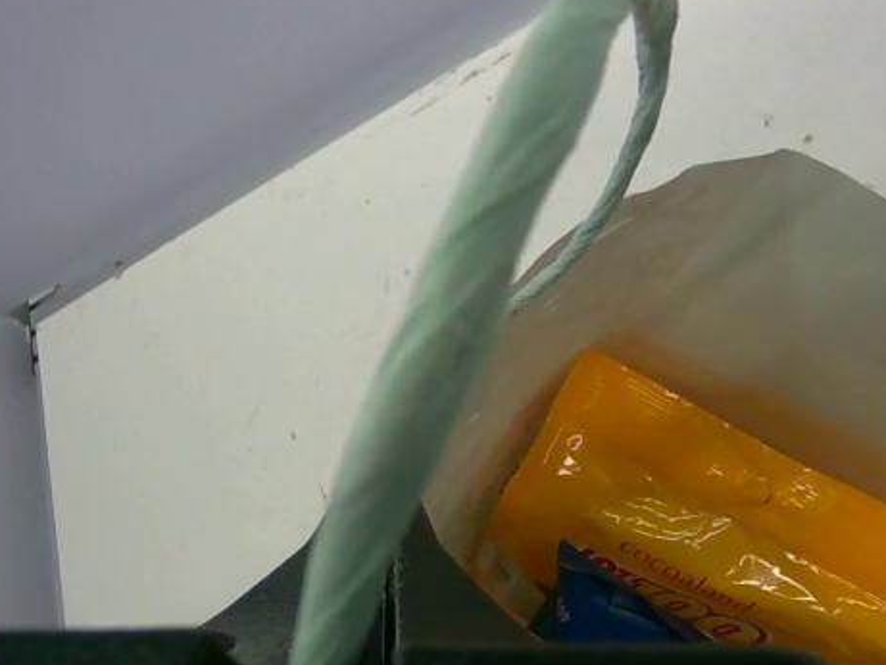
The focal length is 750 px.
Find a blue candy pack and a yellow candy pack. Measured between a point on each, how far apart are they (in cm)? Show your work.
Blue candy pack: at (590, 608), depth: about 22.1 cm
Yellow candy pack: at (758, 548), depth: about 21.8 cm
Difference in the image plane: about 5.2 cm
Depth difference = 22.1 - 21.8 = 0.3 cm
Total distance = sqrt(difference in the image plane^2 + depth difference^2) = sqrt(5.2^2 + 0.3^2) = 5.2 cm
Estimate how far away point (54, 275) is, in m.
0.67
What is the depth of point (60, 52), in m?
0.51
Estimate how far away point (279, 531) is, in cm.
47.8
